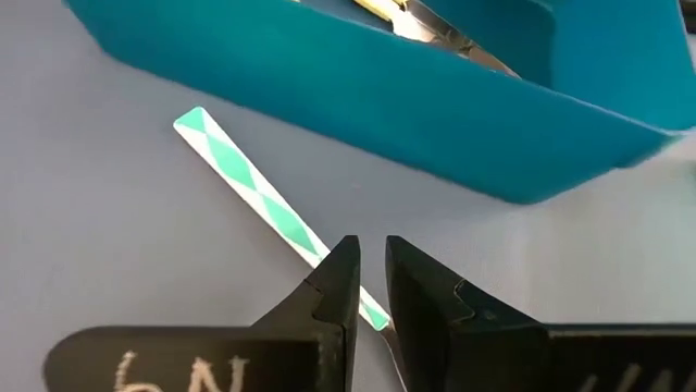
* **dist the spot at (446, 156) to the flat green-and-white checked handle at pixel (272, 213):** 76 millimetres
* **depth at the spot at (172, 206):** 142 millimetres
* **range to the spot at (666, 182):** 185 millimetres
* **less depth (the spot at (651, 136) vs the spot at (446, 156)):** the spot at (651, 136)
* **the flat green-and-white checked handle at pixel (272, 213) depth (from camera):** 140 millimetres
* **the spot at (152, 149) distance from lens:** 153 millimetres
